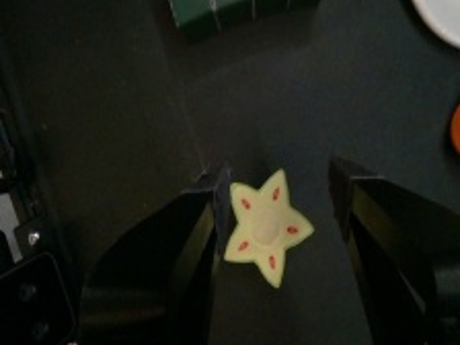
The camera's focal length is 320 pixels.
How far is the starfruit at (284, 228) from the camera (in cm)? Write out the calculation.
Physical size ≈ 4.2 cm
Edges: (237, 224), (313, 231)
Size in pixels = sqrt((313 - 237)^2 + (231 - 224)^2) = 76 px
Distance = focal length * physical size / size in pixels = 320 * 4.2 / 76 = 17.7 cm
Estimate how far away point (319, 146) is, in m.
0.21
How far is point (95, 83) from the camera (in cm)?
21.5
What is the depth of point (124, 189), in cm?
21.5
